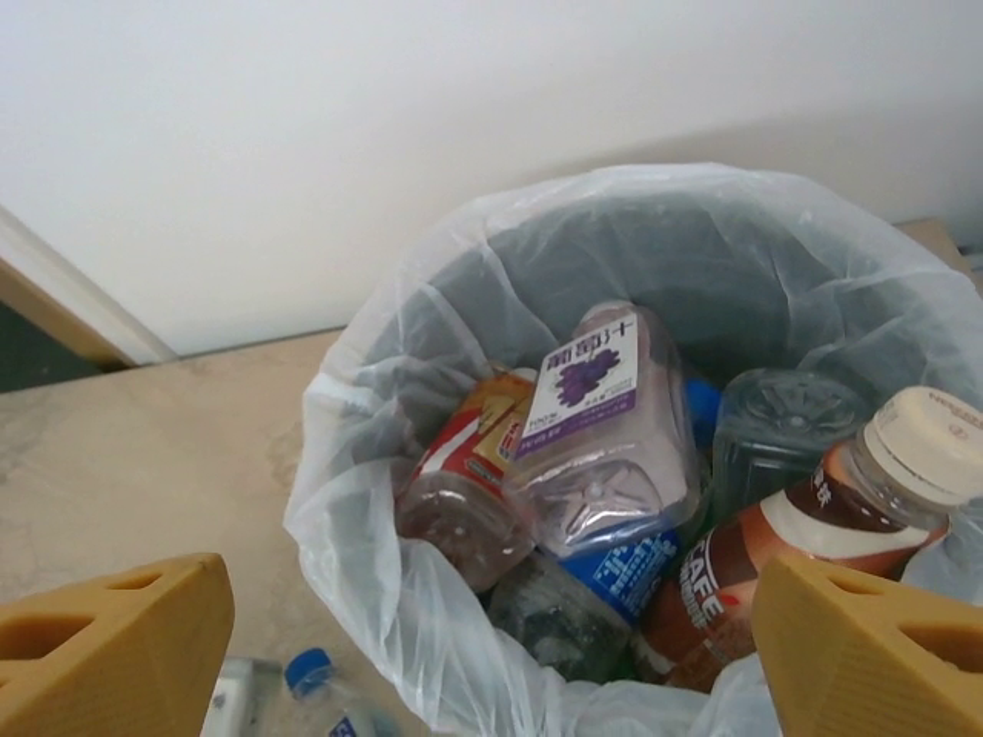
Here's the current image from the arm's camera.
**Relative to the white cap at (931, 442), which way, left or right in the camera view, is the gripper's sideways misalignment?**
left

**Would rotating the camera to the right push the white cap at (931, 442) further from the centre of view?**
no

